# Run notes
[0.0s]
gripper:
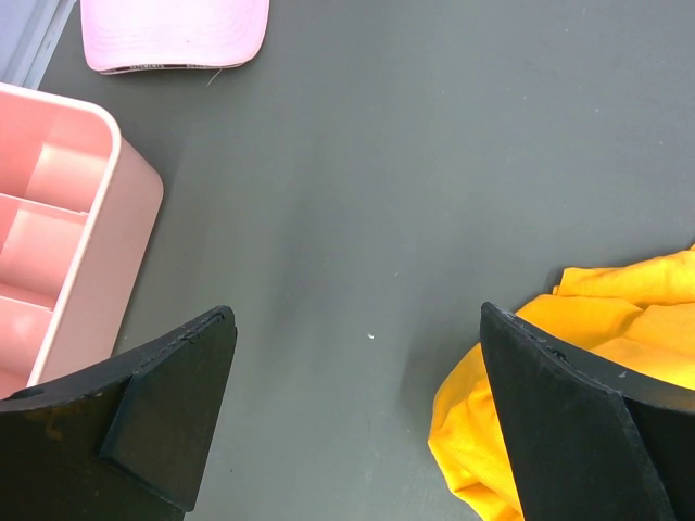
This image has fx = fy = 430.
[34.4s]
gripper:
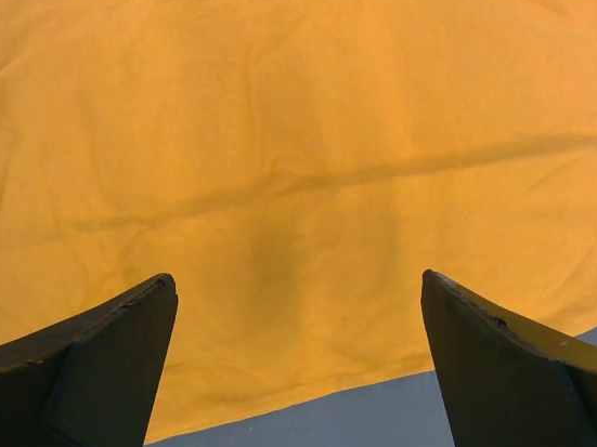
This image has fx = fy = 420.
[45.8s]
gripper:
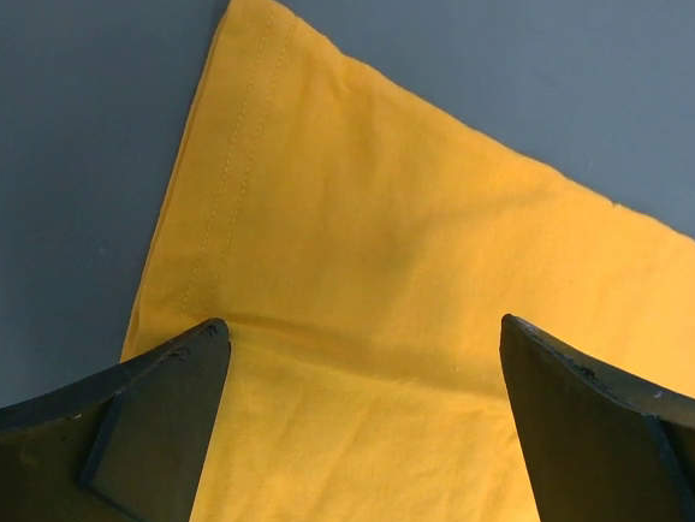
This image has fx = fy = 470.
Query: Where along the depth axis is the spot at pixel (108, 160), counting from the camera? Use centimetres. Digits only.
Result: 13.8
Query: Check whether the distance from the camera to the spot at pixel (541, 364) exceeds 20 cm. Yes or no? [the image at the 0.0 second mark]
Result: No.
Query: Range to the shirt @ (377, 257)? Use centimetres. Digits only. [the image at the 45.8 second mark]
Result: 17.5
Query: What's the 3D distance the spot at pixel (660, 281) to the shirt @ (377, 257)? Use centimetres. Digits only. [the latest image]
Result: 17.2
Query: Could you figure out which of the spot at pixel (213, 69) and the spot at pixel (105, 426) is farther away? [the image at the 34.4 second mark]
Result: spot at pixel (213, 69)
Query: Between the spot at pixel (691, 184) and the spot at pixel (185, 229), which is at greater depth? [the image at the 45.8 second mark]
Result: spot at pixel (691, 184)
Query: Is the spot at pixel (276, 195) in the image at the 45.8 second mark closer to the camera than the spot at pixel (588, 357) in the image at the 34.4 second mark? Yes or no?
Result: No.
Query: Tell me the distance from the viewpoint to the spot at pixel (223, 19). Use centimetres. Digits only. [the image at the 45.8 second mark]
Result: 14.7
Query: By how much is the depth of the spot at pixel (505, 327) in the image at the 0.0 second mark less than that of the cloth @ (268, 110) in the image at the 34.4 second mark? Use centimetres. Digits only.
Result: 10.2
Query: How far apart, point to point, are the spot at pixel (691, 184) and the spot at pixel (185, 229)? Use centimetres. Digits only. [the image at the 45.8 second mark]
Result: 26.0
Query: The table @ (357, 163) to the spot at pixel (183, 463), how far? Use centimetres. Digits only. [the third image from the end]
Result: 26.0
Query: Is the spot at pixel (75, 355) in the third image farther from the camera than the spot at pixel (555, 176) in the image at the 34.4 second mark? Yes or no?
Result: No.
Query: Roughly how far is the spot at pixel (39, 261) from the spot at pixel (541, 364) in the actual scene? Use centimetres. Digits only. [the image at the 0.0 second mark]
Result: 35.8
